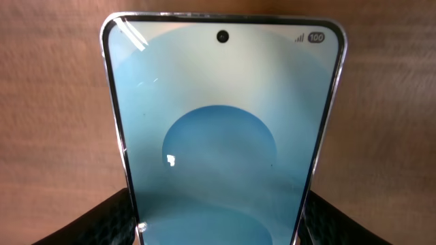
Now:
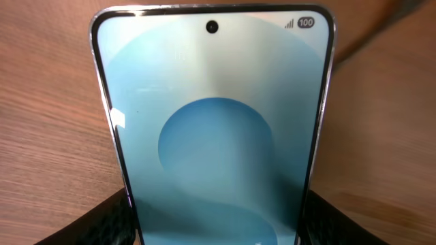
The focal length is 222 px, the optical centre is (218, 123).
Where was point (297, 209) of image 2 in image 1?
moved
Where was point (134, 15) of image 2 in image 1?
moved
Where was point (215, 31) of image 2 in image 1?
moved
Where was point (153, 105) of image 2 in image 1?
moved
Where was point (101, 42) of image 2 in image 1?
moved
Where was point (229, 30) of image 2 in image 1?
moved
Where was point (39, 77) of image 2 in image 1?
[17, 199]
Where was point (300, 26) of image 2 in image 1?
moved
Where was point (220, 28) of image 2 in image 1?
moved
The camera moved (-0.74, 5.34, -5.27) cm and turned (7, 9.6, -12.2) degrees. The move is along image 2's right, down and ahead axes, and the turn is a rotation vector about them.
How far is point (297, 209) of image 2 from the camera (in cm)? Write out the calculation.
Same point in image 1: it moved, so can't triangulate
Estimated depth ≈ 8.8 cm
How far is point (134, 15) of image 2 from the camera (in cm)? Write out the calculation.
Same point in image 1: it moved, so can't triangulate
Estimated depth ≈ 6.5 cm
